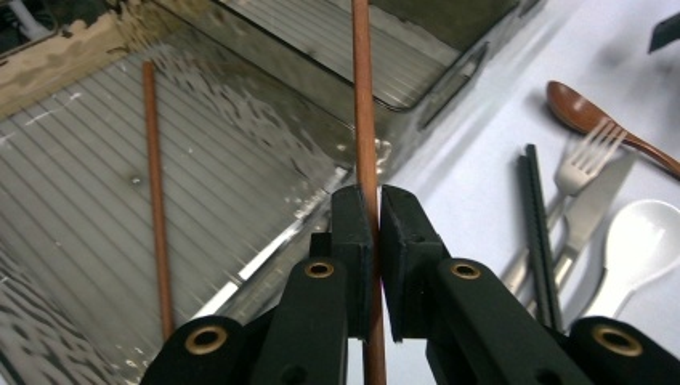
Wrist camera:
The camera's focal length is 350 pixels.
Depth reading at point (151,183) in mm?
225

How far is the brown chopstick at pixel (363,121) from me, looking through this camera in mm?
112

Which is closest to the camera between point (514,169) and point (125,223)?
point (125,223)

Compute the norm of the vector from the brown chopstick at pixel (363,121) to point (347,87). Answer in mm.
79

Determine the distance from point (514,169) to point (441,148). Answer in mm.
56

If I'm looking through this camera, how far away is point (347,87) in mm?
184

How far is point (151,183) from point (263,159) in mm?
74

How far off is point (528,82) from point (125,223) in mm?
341

